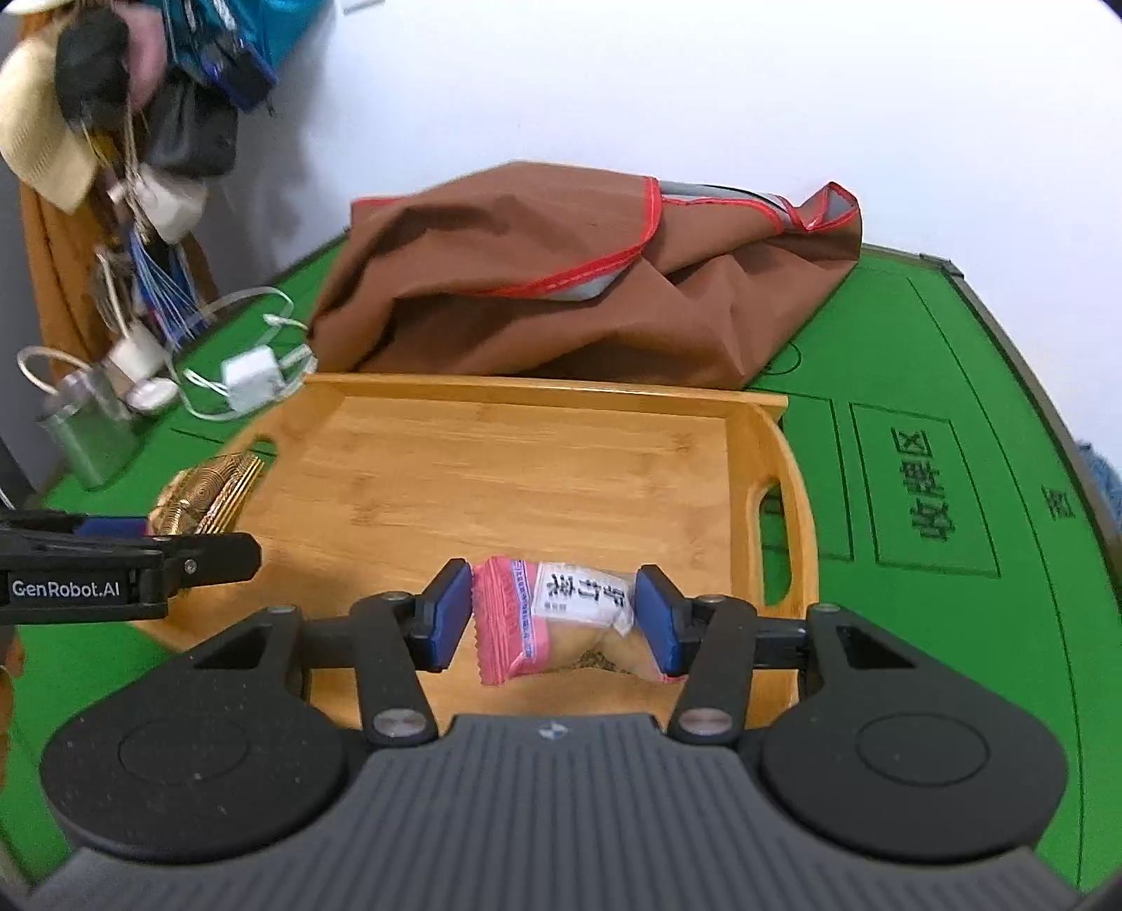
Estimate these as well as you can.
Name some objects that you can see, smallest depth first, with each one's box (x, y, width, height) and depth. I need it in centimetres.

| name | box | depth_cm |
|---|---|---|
| wooden tray | [138, 374, 680, 353] | 32.8 |
| brown cloth cover | [310, 163, 551, 225] | 33.6 |
| white power adapter | [221, 345, 64, 70] | 42.0 |
| blue bag | [198, 31, 79, 81] | 46.7 |

